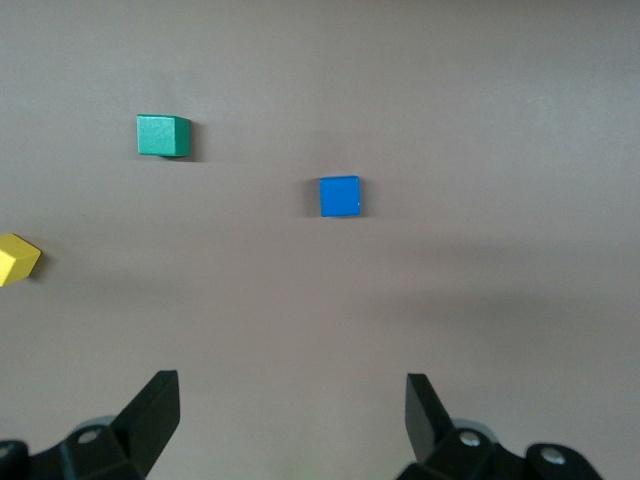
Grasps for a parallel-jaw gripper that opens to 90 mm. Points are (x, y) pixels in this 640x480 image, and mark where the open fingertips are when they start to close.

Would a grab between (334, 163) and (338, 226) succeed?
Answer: Yes

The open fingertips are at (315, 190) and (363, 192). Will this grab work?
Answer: Yes

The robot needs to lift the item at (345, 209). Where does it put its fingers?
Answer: [[313, 196], [365, 193]]

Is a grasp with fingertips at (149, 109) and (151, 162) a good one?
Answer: Yes

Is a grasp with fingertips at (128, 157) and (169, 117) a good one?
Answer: No

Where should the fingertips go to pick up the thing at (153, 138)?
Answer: [[150, 104], [185, 166]]

